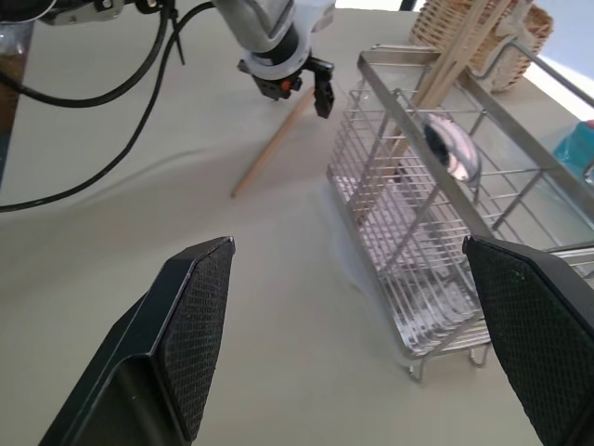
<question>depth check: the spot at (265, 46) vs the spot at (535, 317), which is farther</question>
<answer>The spot at (265, 46)</answer>
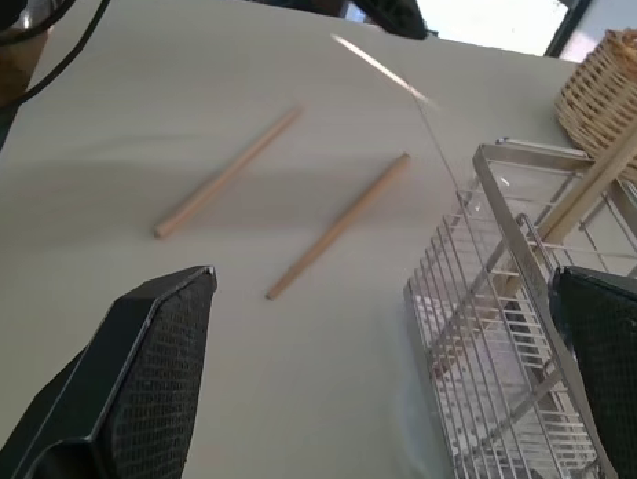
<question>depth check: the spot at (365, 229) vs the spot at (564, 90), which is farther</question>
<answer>The spot at (564, 90)</answer>
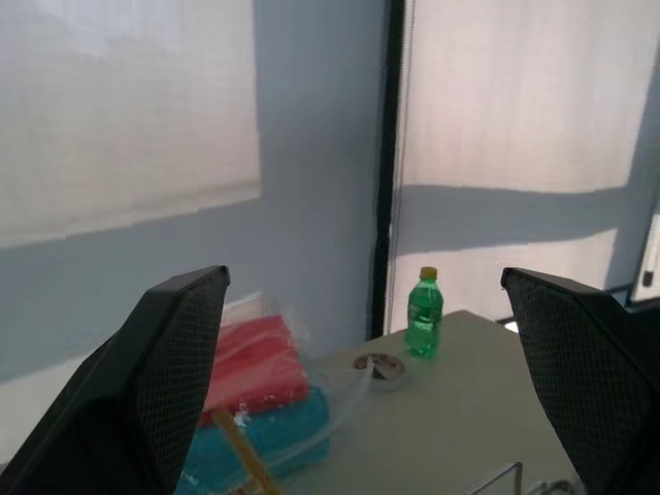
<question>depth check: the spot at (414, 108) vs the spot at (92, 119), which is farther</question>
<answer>The spot at (414, 108)</answer>
